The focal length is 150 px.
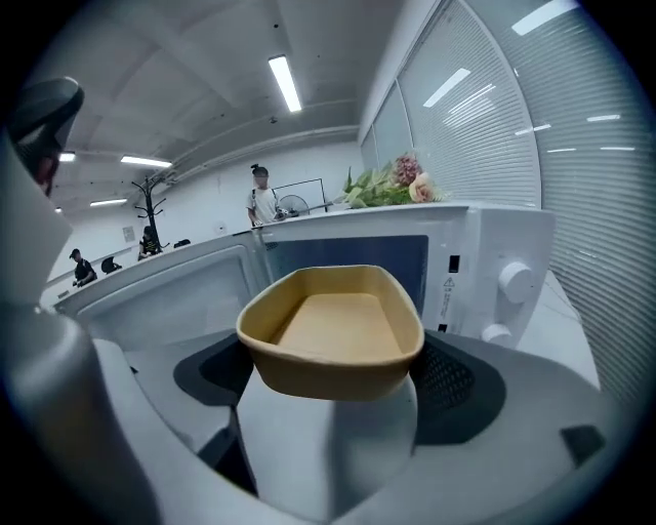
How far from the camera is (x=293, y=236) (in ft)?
0.935

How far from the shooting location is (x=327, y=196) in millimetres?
3946

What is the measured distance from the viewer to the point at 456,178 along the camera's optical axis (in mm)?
908

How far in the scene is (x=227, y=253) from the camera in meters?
0.276

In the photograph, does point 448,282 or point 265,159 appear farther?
point 265,159

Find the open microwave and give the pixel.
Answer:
(482, 256)

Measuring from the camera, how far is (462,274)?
0.556ft

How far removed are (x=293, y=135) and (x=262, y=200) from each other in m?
2.142

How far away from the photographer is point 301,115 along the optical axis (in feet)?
10.251

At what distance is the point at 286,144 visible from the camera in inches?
134.51

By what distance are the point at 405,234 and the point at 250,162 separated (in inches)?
199.97

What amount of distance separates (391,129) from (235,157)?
406.4cm

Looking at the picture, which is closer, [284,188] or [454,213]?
[454,213]

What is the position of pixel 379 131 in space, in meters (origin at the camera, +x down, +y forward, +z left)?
(-2.089, 2.059, -0.832)

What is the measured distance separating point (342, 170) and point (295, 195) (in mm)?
1392

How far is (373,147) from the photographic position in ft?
8.362

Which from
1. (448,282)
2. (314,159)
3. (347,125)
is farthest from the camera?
(314,159)

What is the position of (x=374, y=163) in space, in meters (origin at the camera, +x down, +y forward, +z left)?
(-1.894, 2.731, -0.904)
